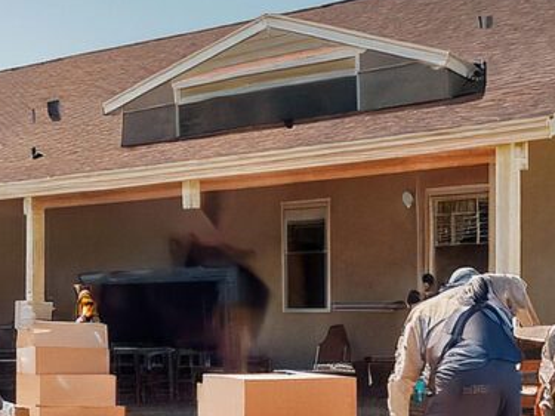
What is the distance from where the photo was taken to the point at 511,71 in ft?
37.2

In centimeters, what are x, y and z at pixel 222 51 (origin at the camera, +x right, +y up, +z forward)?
(-72, 201, 1288)

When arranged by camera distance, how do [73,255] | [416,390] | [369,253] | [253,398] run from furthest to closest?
[73,255], [369,253], [253,398], [416,390]

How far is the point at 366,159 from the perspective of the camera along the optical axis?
32.8 feet

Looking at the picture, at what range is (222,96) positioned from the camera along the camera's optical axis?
12.9 meters

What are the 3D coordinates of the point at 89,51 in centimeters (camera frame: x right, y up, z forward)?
(-360, 298, 1889)

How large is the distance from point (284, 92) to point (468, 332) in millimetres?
8094

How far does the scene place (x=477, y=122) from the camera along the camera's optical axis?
9.33 meters

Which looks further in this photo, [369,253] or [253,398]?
[369,253]

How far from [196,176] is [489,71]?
3.56 m

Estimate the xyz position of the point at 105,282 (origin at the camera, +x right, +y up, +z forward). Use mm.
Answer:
(-2613, -1125, 14794)

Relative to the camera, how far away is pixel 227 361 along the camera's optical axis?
13668mm

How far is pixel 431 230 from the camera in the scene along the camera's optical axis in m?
12.8

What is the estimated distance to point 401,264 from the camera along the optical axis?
1289 centimetres

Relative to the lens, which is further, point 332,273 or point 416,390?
point 332,273

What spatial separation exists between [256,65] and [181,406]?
4.39 metres

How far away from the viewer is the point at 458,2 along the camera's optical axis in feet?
47.9

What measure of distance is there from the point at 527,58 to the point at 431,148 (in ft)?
9.52

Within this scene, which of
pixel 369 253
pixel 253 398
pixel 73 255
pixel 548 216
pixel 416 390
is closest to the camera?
pixel 416 390

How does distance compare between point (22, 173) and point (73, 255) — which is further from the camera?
point (73, 255)

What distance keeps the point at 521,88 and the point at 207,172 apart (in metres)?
3.43

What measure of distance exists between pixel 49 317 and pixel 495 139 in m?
6.41

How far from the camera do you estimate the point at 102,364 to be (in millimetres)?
8753
